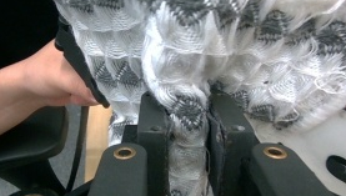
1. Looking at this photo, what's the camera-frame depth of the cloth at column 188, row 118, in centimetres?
8.6 centimetres
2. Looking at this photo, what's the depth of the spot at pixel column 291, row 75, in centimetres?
8.8 centimetres
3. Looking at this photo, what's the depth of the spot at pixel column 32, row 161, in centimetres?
33.6 centimetres
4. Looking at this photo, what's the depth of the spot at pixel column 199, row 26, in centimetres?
7.3 centimetres
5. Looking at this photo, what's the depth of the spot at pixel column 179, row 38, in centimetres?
7.4 centimetres
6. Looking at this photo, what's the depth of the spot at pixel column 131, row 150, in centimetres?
7.2 centimetres
